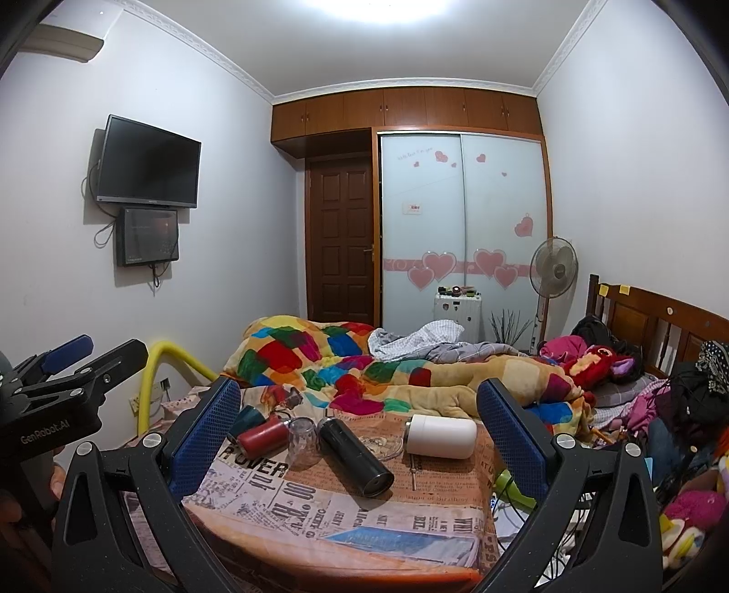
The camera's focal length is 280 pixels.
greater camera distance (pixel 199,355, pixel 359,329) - Pixel 199,355.
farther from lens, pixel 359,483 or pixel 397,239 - Pixel 397,239.
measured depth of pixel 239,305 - 2.13 m.
